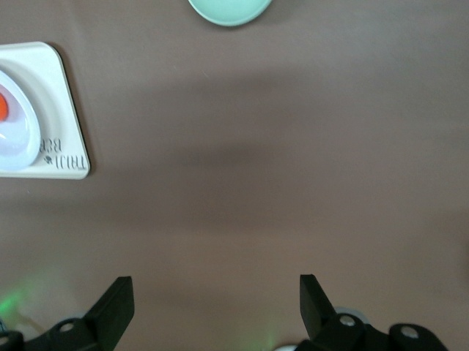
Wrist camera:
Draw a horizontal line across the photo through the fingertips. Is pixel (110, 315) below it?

Yes.

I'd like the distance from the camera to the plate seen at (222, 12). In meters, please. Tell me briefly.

Roughly 0.412 m from the viewpoint.

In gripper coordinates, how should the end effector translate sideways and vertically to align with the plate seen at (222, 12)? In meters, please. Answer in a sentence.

Move the gripper 0.007 m left and 0.269 m up.

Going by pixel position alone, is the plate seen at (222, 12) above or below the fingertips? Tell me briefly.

In the photo, the plate seen at (222, 12) is above the fingertips.

